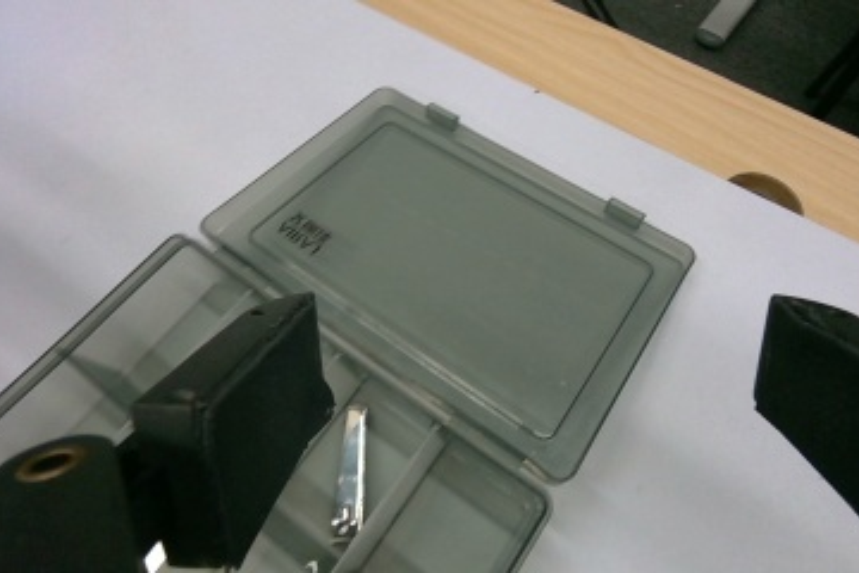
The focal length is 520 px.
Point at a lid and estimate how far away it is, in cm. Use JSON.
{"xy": [492, 280], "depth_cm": 26.2}
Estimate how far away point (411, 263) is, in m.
0.266
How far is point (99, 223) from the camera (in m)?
0.277
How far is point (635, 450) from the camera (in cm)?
22.8
